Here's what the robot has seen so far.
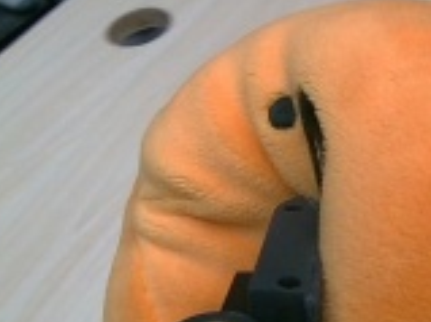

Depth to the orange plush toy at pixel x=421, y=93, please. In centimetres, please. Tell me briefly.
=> Roughly 8.9 centimeters from the viewpoint.
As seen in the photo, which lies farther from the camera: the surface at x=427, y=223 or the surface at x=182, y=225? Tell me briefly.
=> The surface at x=182, y=225 is the more distant one.
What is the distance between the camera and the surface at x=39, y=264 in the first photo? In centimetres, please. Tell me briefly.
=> Maybe 34.2 centimeters.
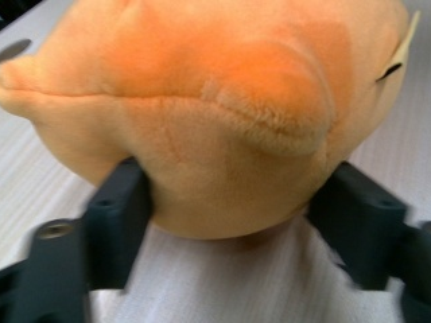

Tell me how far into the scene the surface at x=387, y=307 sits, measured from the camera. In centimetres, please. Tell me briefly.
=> Approximately 9.8 centimeters.
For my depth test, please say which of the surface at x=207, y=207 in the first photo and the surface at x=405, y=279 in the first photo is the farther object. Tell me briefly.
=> The more distant is the surface at x=207, y=207 in the first photo.
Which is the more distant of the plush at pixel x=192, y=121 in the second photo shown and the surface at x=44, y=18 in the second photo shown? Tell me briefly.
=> Probably the surface at x=44, y=18 in the second photo shown.
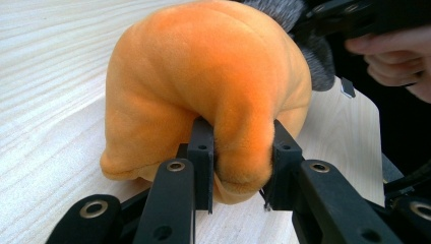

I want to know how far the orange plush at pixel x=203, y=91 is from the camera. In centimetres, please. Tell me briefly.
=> Estimated at 8.1 centimeters.
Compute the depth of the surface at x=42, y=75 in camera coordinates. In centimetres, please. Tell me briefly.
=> I'd say 17.5 centimeters.
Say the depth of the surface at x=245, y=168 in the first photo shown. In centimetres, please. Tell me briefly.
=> The surface at x=245, y=168 in the first photo shown sits about 12.1 centimeters away.
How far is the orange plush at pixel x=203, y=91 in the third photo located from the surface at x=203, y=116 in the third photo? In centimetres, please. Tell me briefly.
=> Close to 1.3 centimeters.
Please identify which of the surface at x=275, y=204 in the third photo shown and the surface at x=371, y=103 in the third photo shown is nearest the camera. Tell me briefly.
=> The closer one is the surface at x=275, y=204 in the third photo shown.
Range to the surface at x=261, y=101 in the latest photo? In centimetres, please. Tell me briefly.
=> Depth: 7.7 centimeters.
